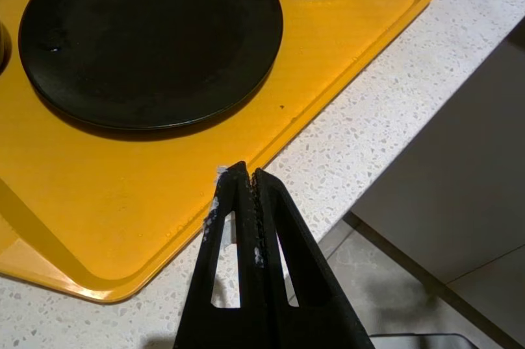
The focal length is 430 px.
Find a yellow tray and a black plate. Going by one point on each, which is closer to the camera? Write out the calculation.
Yellow tray: at (73, 205), depth ≈ 28.3 cm
Black plate: at (151, 31), depth ≈ 33.8 cm
Compare the depths: 28.3 < 33.8
Closer: yellow tray
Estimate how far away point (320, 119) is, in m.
0.31
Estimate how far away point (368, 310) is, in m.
1.09
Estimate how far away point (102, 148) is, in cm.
30.2
